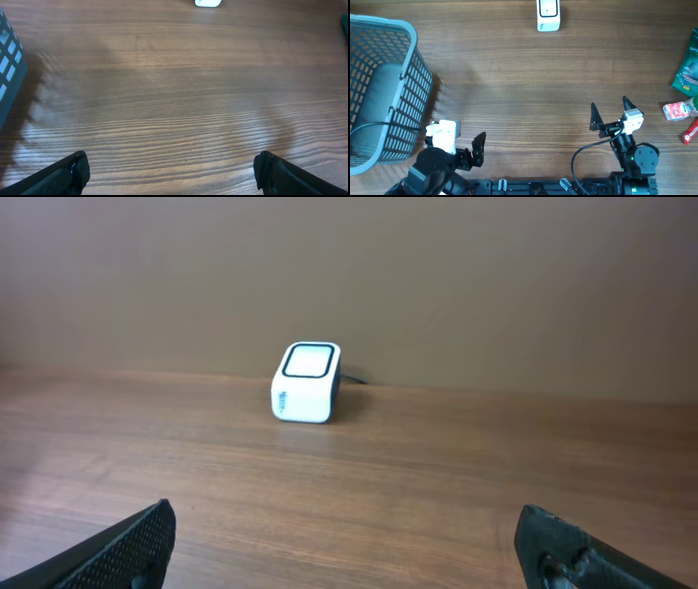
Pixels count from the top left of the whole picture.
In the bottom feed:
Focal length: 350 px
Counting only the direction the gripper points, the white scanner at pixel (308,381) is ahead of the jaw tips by 40.2 centimetres.
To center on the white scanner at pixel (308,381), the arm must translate left.
